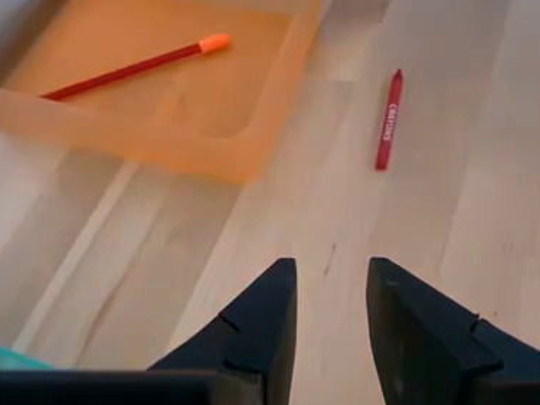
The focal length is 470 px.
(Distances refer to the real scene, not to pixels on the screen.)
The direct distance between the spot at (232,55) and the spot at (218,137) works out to 8.1 centimeters.
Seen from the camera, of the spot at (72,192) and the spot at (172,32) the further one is the spot at (172,32).
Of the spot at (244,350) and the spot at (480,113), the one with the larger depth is the spot at (480,113).
